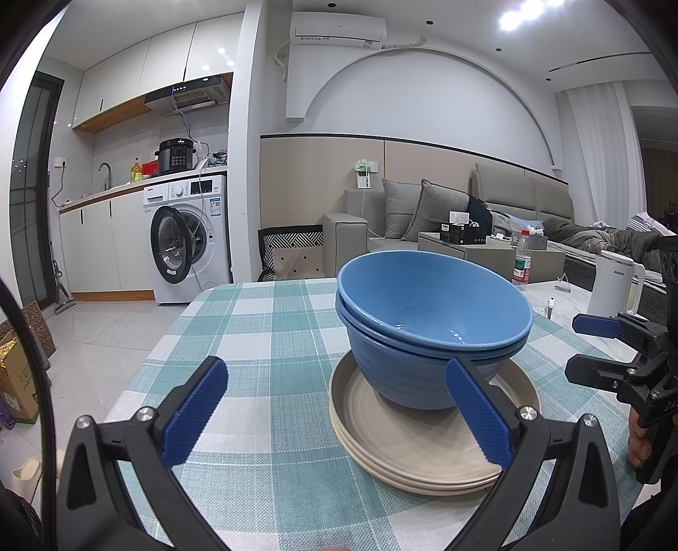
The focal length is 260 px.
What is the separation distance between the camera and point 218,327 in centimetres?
39.5

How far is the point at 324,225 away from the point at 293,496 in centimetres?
186.6

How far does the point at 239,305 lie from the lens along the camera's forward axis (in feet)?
1.59

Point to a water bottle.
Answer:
(523, 260)

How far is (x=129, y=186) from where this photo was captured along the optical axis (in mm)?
1342

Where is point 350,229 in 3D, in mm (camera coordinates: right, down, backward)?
(72, -281, -1385)

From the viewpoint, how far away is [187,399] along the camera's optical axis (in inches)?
2.87

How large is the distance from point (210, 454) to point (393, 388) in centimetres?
16.3

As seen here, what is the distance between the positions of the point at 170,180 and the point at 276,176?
877 millimetres

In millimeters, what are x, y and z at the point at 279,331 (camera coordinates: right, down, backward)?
(-88, 77, -392)

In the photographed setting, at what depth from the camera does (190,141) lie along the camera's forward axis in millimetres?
1437

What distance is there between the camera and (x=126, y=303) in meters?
1.57

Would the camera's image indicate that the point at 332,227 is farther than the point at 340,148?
No

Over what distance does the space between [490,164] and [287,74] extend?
2125 mm

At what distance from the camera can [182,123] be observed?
1.71m

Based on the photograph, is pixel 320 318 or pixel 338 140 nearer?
pixel 320 318

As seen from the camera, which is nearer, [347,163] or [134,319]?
[134,319]

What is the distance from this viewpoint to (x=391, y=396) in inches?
6.99

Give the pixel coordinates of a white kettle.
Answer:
[614,283]

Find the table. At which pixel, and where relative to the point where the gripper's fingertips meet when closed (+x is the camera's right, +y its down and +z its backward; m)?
(254,330), offset (-0.128, 0.042, -0.259)
